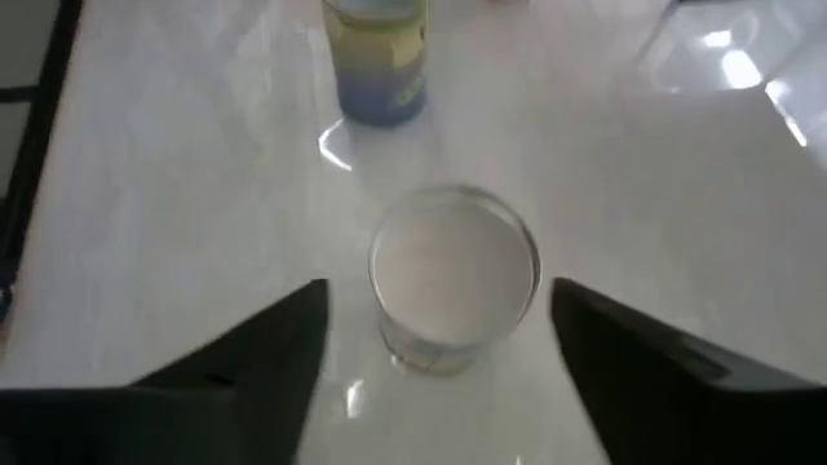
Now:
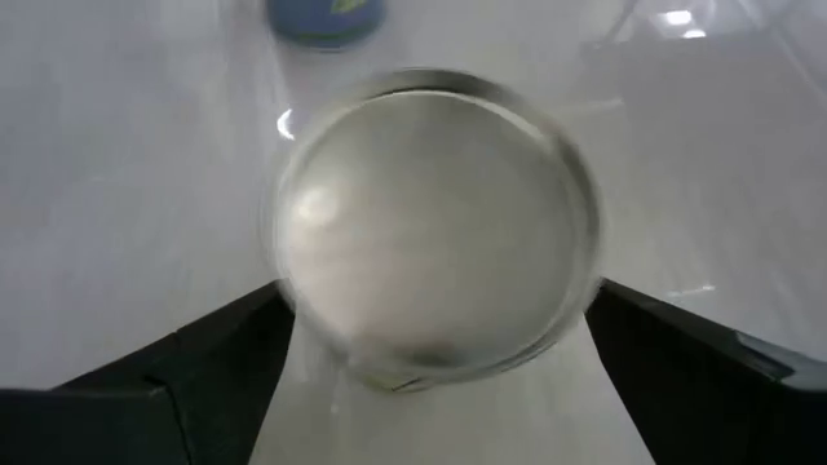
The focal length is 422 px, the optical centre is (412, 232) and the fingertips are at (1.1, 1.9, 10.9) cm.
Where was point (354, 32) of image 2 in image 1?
[405, 117]
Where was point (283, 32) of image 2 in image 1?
[353, 116]
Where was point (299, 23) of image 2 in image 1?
[366, 113]
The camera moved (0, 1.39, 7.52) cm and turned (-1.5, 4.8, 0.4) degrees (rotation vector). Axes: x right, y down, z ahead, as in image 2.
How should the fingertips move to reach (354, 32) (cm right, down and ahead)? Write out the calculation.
Match in image 1: (405, 117)
Lens distortion: small
Without the rotation = (405, 117) rotated by (1.5, -4.8, -0.4) degrees = (368, 105)
Shift in y = 105 - 32 = 73 px
Pixels from centre = 105 - 232 = -127 px
Depth = (focal length × move down - pixels from centre × move ahead) / shift = (422 × 1.39 - (-127) × 7.52) / 73 = (586.58 - (-955.04)) / 73 = 1541.62 / 73 = 21.1 cm
Right of the camera = (x - centre x) × depth / focal length = (354 - 412) × 21.1 / 422 = -2.9 cm
Down from the camera = (y - centre y) × depth / focal length = (32 - 232) × 21.1 / 422 = -10.0 cm
From the fingertips = (right, down, depth) - fingertips = (-2.9, -10.0, 21.1) - (1.1, 1.9, 10.9) = (-4.0, -11.9, 10.2) cm
Would the fingertips close on that exact spot? no
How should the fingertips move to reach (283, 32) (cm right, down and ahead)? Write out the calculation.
Match in image 1: (353, 116)
Lens distortion: small
Without the rotation = (353, 116) rotated by (1.5, -4.8, -0.4) degrees = (315, 103)
Shift in y = 103 - 32 = 71 px
Pixels from centre = 103 - 232 = -129 px
Depth = (focal length × move down - pixels from centre × move ahead) / shift = (422 × 1.39 - (-129) × 7.52) / 71 = (586.58 - (-970.08)) / 71 = 1556.66 / 71 = 21.9 cm
Right of the camera = (x - centre x) × depth / focal length = (283 - 412) × 21.9 / 422 = -6.7 cm
Down from the camera = (y - centre y) × depth / focal length = (32 - 232) × 21.9 / 422 = -10.4 cm
From the fingertips = (right, down, depth) - fingertips = (-6.7, -10.4, 21.9) - (1.1, 1.9, 10.9) = (-7.8, -12.3, 11.0) cm
Would the fingertips close on that exact spot? no
